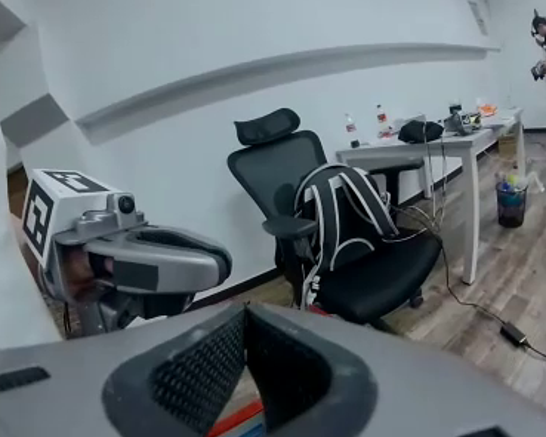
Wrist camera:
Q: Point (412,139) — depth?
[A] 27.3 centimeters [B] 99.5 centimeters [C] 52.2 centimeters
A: [B]
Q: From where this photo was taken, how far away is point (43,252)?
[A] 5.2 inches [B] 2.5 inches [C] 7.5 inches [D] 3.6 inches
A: [A]
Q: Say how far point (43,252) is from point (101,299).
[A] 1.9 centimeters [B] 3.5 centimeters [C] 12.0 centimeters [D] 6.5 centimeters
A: [D]
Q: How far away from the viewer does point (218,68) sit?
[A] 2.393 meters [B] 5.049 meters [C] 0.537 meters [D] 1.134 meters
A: [D]
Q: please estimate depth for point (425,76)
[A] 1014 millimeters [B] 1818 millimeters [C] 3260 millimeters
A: [B]
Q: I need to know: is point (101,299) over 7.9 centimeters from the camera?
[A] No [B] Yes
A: [B]
